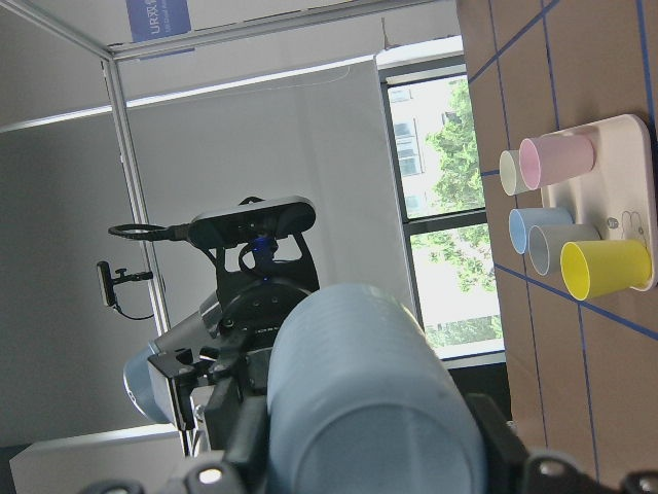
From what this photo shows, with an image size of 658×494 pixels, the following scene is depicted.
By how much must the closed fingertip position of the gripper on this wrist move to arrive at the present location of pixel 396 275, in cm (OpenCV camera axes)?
(30.2, 10.1, 227.4)

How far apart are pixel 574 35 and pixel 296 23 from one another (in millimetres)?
740

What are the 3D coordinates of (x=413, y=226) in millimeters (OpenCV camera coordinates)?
(422, -91, 2554)

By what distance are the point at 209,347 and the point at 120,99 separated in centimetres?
111.2

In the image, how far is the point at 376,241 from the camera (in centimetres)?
241.6

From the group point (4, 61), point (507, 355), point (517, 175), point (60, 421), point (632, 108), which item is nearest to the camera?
point (632, 108)

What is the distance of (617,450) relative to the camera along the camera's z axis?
766 mm

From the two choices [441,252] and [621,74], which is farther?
[441,252]

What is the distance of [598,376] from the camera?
0.786 metres

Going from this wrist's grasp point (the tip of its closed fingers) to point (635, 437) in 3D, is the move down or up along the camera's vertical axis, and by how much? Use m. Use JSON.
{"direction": "down", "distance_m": 0.229}

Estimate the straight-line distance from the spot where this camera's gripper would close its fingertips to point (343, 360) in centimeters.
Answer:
4.3

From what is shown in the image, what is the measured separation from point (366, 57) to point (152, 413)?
2192 mm

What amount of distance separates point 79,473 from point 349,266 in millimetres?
1791

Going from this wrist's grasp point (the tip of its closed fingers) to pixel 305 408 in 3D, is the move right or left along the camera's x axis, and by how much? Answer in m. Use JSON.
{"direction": "left", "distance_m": 0.018}

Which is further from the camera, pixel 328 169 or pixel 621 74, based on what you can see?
pixel 328 169

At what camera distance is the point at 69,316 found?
7.926 feet

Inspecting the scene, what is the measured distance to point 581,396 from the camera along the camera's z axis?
87.6cm

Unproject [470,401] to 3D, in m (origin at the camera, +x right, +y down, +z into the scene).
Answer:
(0.042, 0.050, 0.149)

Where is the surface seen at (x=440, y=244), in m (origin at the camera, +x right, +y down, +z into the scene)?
(0.569, 0.003, 2.567)

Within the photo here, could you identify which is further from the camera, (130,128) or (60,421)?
(60,421)

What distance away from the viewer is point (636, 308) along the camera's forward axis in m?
0.641

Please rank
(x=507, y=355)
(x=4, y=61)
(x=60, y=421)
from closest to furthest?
(x=507, y=355) → (x=4, y=61) → (x=60, y=421)

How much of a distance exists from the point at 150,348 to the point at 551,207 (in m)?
0.710

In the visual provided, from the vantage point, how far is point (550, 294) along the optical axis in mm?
937

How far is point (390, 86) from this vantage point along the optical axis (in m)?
2.479

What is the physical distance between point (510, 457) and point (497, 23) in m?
1.031

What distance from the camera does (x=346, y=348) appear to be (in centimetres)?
13.6
